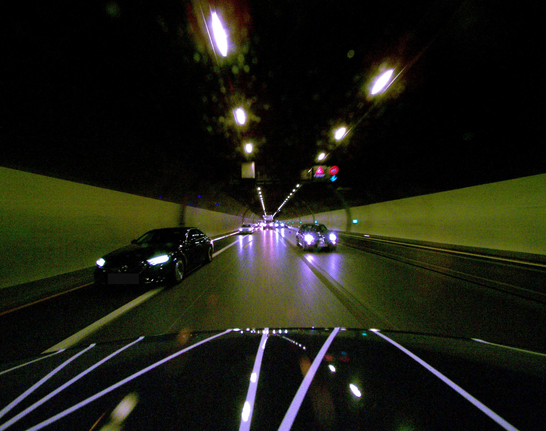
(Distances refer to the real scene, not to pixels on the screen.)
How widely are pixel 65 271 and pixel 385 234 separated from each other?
1990cm

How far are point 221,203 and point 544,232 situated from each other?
25.2 metres

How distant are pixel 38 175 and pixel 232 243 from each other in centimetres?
1185

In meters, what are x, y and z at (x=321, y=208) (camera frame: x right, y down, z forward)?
(8.72, -1.16, 38.27)

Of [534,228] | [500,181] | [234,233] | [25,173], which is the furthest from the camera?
[234,233]

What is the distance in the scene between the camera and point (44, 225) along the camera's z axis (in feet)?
19.8

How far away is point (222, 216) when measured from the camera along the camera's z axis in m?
29.7

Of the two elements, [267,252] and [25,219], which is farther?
[267,252]

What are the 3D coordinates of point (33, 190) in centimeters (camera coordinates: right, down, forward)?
(-678, -69, 570)

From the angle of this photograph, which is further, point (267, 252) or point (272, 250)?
point (272, 250)

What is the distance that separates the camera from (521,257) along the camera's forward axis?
7.98 metres

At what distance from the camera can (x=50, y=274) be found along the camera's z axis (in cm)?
589

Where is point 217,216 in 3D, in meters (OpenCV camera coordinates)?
(-7.30, 0.17, 27.10)

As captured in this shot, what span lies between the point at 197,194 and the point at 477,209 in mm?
17894

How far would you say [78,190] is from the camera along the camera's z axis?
7055 mm

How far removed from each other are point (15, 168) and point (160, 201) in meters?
7.24

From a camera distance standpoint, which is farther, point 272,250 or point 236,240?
point 236,240

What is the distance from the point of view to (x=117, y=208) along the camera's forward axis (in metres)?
9.06

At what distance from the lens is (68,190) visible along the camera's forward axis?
669cm

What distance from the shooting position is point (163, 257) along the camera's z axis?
16.6 ft

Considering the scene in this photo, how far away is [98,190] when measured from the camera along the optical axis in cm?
786

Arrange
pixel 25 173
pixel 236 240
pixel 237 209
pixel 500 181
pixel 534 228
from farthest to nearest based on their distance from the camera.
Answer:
pixel 237 209 → pixel 236 240 → pixel 500 181 → pixel 534 228 → pixel 25 173

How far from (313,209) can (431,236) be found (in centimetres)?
3118
